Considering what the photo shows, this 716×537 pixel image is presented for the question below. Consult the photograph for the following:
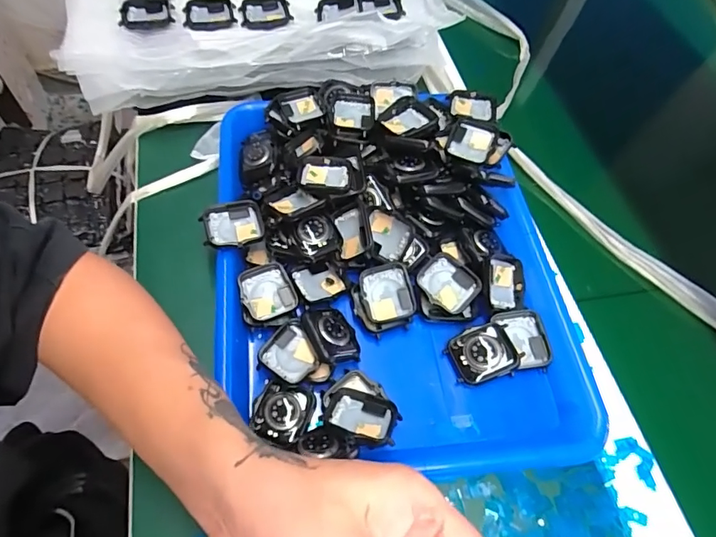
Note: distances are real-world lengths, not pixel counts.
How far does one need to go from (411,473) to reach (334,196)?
21.1 centimetres

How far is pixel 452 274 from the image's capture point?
365 millimetres

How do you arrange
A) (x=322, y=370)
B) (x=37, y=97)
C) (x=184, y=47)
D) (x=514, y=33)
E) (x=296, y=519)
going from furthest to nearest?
(x=37, y=97), (x=514, y=33), (x=184, y=47), (x=322, y=370), (x=296, y=519)

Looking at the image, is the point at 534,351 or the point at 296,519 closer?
the point at 296,519

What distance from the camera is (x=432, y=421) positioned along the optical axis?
0.321 meters

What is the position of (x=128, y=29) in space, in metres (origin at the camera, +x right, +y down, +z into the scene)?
(-0.211, -0.220, 0.408)

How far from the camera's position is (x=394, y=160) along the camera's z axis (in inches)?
15.01

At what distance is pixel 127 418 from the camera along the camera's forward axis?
251 mm

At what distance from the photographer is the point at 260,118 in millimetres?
423

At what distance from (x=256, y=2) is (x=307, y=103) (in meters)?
0.118

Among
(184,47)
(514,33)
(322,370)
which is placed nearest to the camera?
(322,370)

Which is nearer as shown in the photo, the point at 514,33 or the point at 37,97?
the point at 514,33

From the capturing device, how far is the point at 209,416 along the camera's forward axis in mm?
223

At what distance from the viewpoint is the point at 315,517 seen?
0.191 m

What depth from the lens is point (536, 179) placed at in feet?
1.443

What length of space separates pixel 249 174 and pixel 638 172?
2.207m

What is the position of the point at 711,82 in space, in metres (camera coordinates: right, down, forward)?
(1.264, -0.668, 1.780)

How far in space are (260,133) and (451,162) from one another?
172 millimetres

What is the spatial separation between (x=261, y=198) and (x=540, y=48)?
81.1 cm

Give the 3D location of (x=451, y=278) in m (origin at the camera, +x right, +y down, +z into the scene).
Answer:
(0.071, 0.008, 0.364)

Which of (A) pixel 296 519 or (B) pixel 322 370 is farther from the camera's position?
(B) pixel 322 370

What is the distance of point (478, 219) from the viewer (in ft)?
1.265

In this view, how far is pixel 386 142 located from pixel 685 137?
2.080m
